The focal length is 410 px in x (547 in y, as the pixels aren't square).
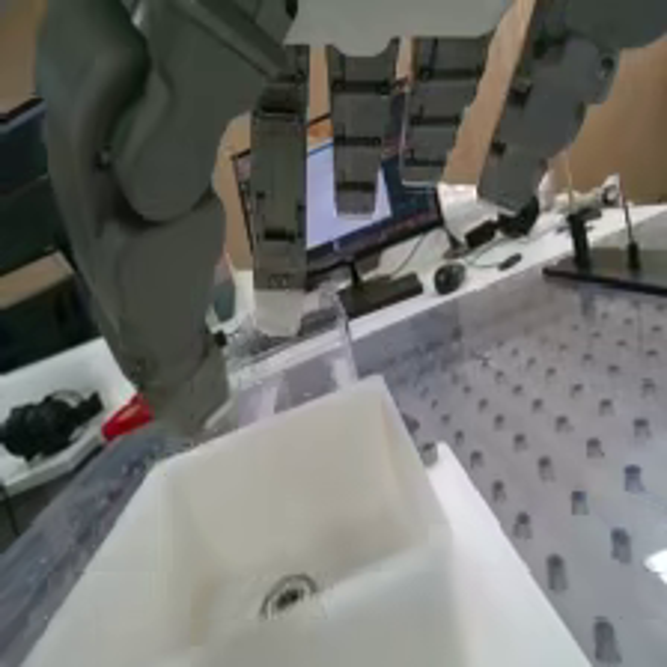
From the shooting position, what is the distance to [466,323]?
41.7 cm

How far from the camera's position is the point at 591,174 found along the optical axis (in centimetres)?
270.0

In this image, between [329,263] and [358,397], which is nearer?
[358,397]

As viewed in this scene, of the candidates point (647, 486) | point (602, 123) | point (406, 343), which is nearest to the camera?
point (647, 486)

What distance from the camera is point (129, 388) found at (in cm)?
108.8

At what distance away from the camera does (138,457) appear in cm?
41.5

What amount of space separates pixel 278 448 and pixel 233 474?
0.069 feet

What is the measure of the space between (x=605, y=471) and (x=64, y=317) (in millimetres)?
1206

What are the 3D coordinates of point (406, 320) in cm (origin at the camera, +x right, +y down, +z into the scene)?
(8.5, -1.1, 50.6)

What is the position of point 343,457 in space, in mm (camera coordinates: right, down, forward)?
(3, 41, 178)

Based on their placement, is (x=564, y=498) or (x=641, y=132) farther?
(x=641, y=132)

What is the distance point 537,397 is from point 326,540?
14.9 centimetres

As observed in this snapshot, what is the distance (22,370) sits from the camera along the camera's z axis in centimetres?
100.8

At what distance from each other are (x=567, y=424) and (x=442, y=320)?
245 millimetres

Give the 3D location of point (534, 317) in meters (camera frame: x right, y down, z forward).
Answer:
(0.177, -0.010, 0.365)

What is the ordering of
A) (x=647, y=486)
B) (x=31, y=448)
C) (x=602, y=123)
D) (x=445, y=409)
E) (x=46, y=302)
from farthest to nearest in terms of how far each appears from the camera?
1. (x=602, y=123)
2. (x=46, y=302)
3. (x=31, y=448)
4. (x=445, y=409)
5. (x=647, y=486)

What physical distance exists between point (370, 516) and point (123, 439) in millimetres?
413

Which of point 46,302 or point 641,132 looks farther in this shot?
point 641,132

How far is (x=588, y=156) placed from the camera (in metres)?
2.686

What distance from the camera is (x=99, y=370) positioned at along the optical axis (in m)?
1.005

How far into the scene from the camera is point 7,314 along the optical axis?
1096 mm

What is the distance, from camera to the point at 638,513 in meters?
0.152

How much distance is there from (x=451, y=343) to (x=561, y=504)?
21.6 centimetres
